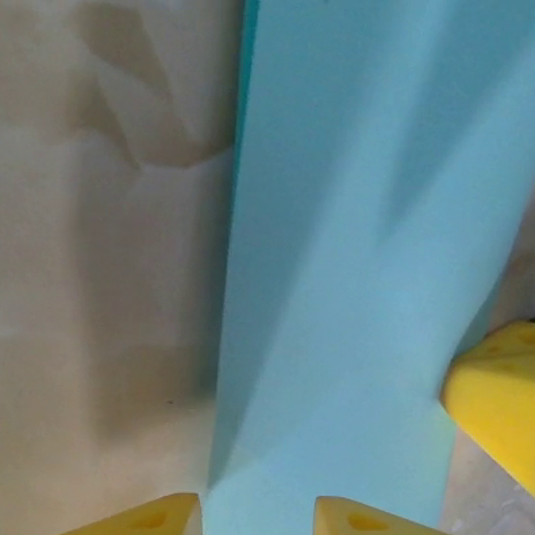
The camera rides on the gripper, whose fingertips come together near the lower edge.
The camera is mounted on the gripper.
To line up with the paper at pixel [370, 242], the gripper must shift right.
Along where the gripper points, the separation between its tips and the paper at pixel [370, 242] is 3.8 centimetres.
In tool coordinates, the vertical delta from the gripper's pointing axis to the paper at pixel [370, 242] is 3.9 centimetres up.
